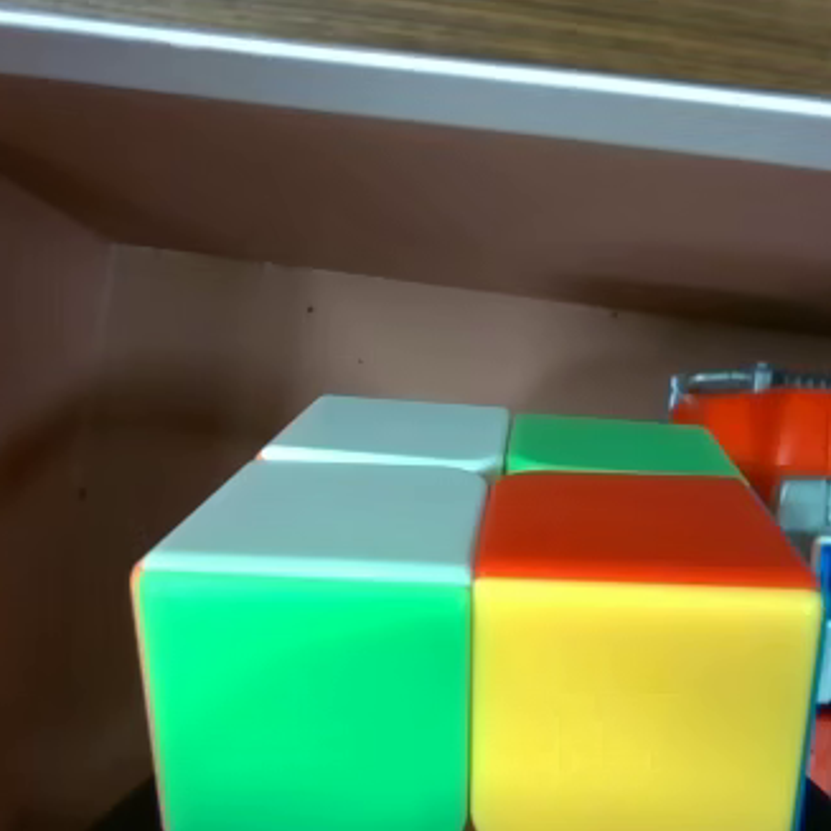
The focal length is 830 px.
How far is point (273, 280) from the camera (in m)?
0.179
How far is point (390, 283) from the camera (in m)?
0.177
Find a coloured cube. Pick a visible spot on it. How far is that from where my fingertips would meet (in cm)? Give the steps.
Where the fingertips would meet: pixel (486, 754), depth ≈ 9.5 cm
Coloured cube: pixel (644, 585), depth ≈ 5.9 cm
Forward = object depth − fingertip depth = 5.9 − 9.5 = -3.6 cm
Right of the fingertips ≈ 1.1 cm
Down from the fingertips ≈ -2.5 cm
Distance = √(forward² + right² + down²) = √((-3.6)² + 1.1² + (-2.5)²) = 4.5 cm
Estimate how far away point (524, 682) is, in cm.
6.1
